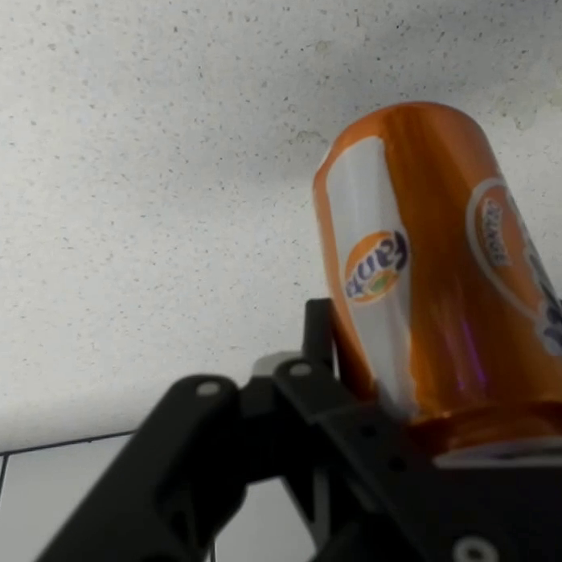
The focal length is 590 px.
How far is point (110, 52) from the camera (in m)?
0.318
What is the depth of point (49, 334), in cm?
47.9
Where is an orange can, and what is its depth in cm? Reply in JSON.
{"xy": [432, 248], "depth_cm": 14.0}
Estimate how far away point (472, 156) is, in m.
0.160
